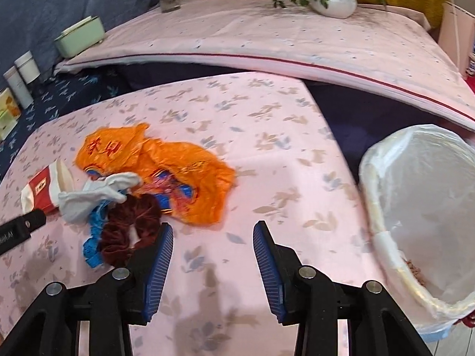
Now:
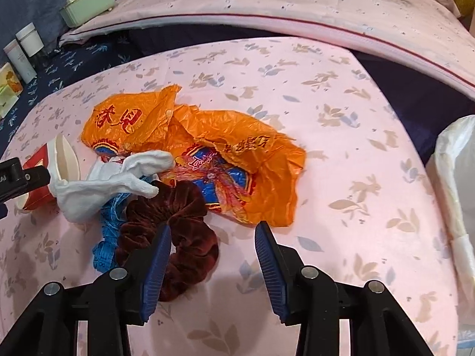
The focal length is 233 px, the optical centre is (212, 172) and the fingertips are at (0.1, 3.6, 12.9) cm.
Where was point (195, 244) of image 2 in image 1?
[151, 235]
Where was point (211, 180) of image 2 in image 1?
[167, 194]
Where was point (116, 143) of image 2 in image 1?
[102, 167]
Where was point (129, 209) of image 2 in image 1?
[109, 213]
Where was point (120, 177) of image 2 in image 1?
[102, 188]
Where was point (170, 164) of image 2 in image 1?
[137, 182]
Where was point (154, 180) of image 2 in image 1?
[128, 193]
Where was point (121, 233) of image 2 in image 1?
[103, 229]
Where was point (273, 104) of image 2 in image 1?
[221, 135]
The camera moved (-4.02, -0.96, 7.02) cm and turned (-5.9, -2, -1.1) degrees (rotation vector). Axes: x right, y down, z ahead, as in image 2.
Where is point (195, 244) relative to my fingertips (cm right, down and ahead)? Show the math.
In image 1: (151, 235)
Lens distortion: too large to triangulate
Depth by eye ≈ 14.5 cm
Right of the camera ≈ -1.1 cm
Down from the camera ≈ 4.7 cm
Offset = (right, down, depth) − fingertips = (-1.1, 4.7, 14.5) − (0.1, 3.6, 12.9) = (-1.2, 1.1, 1.6) cm
Between the fingers? maybe
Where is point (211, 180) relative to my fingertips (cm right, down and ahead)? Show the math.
In image 1: (167, 194)
Lens distortion: small
With the camera's turn undone = (167, 194) rotated by (5.9, 2, 1.1) degrees = (175, 169)
Disparity in x = 175 − 211 = -36 px
Pixels from centre = 175 − 212 = -37 px
Depth = (focal length × move right − pixels from centre × move ahead) ÷ disparity = (233 × (-4.02) − (-37) × 7.02) ÷ (-36) = (-936.66 − (-259.74)) ÷ (-36) = -676.92 ÷ (-36) = 18.8 cm
Right of the camera = (x − centre x) × depth ÷ focal length = (211 − 212) × 18.8 ÷ 233 = -0.1 cm
Down from the camera = (y − centre y) × depth ÷ focal length = (180 − 172) × 18.8 ÷ 233 = 0.6 cm
Offset = (right, down, depth) − fingertips = (-0.1, 0.6, 18.8) − (0.1, 3.6, 12.9) = (-0.2, -3.0, 5.9) cm
Between the fingers? no
